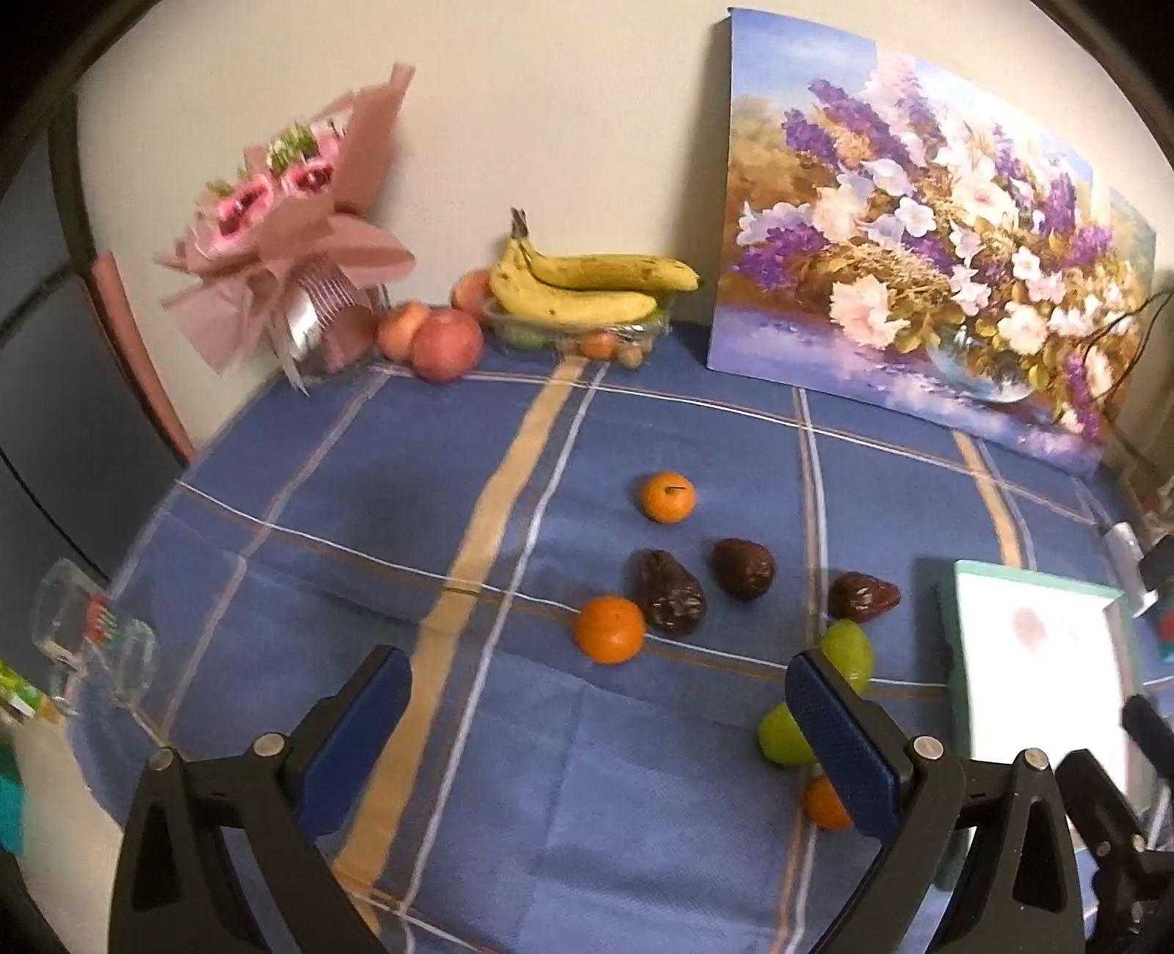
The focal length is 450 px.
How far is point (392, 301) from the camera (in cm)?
52.3
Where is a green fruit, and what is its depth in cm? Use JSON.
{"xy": [780, 740], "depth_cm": 18.8}
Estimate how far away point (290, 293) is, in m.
0.30
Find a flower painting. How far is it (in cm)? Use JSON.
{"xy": [919, 253], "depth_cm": 28.3}
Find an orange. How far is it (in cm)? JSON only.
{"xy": [609, 627], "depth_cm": 22.9}
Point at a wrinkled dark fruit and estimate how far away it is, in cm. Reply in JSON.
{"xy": [743, 564], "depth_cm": 25.4}
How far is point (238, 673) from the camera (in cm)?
22.5
